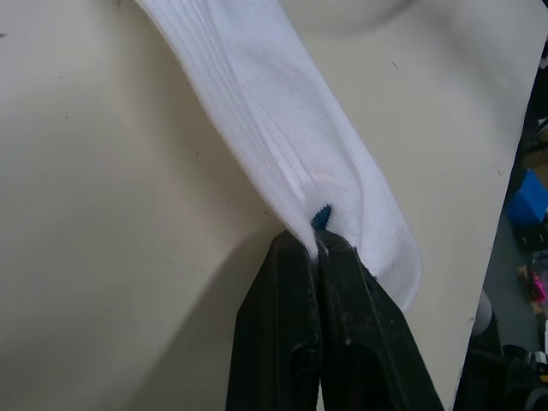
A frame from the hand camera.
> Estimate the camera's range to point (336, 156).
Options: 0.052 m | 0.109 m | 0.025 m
0.109 m
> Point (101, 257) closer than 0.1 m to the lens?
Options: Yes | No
Yes
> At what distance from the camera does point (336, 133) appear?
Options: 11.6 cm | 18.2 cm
11.6 cm
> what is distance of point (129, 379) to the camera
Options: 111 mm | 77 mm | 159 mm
77 mm
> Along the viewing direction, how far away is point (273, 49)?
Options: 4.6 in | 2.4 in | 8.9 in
4.6 in
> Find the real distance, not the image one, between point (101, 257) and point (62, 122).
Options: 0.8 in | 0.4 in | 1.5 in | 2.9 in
1.5 in
